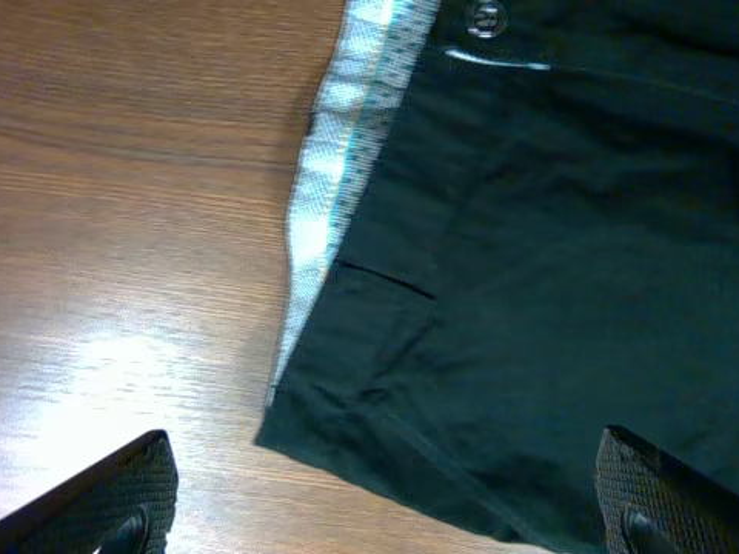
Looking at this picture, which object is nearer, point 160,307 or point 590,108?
point 590,108

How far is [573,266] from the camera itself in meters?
0.238

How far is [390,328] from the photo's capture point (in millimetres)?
259

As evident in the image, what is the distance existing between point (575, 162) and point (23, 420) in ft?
1.147

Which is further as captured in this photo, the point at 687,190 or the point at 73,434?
the point at 73,434

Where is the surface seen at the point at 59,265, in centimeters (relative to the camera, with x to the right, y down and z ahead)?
(-16.9, -0.6, 27.8)

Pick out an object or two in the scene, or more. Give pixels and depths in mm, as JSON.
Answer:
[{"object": "waistband", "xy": [334, 183], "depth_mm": 243}]

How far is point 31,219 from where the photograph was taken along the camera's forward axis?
0.273 metres

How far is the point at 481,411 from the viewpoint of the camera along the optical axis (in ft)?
0.866

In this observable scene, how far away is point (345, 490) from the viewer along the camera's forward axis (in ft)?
0.967

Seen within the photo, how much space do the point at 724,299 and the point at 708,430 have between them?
7.0cm

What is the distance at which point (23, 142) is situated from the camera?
261 mm

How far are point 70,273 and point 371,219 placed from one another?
0.171 metres

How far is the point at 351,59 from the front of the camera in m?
0.226

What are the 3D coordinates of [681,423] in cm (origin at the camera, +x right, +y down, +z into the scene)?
(16.1, 7.6, 24.9)

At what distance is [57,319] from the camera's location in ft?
0.948

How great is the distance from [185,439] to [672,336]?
10.80 inches

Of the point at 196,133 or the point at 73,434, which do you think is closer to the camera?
the point at 196,133
